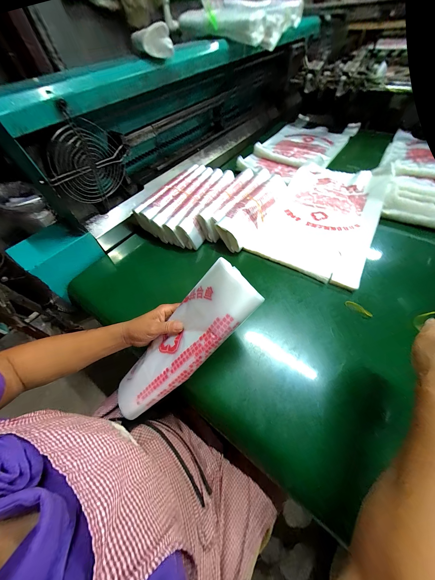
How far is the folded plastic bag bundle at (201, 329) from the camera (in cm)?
31.0
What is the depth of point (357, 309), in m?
0.42
